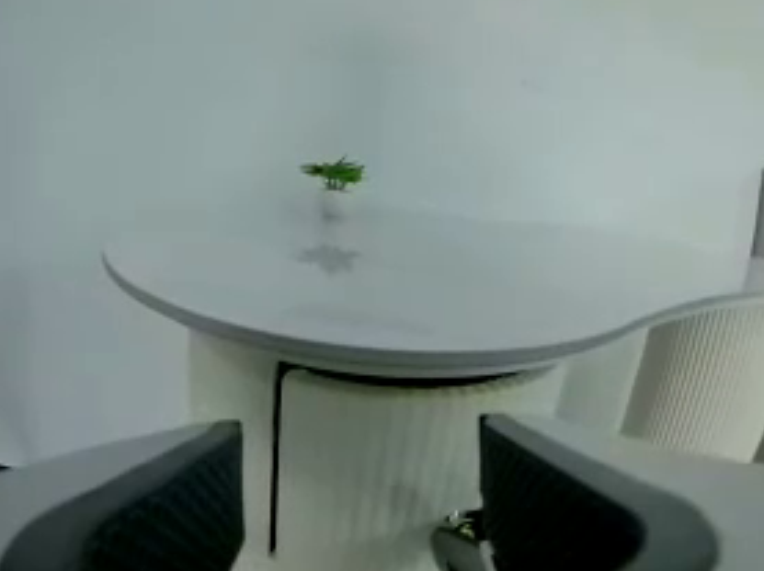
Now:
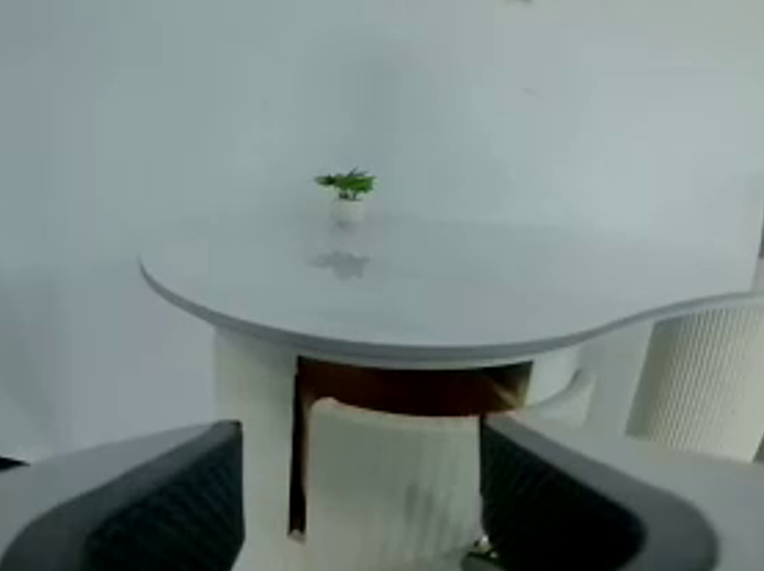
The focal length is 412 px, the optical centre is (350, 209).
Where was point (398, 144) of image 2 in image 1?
[388, 137]
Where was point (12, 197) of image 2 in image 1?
out of view
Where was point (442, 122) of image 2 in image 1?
[434, 114]
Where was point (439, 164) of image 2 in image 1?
[430, 157]
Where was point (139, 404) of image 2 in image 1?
[114, 405]
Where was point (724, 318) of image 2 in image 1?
[723, 320]
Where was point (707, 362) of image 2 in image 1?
[705, 365]
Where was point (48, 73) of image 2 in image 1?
[22, 55]
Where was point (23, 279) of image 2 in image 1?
out of view
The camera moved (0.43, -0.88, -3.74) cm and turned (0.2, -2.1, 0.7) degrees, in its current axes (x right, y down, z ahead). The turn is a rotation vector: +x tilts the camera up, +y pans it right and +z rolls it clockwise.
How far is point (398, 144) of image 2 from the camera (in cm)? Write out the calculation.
Match in image 1: (388, 137)
Lens distortion: small
With the camera's turn undone = (388, 137) rotated by (-0.2, 2.1, -0.7) degrees = (402, 138)
Disparity in y = 138 − 144 = -6 px, too small to triangulate
Depth by eye ≈ 83.3 cm
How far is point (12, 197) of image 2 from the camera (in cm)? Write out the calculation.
Match in image 1: out of view, so can't triangulate
Depth by eye ≈ 71.4 cm
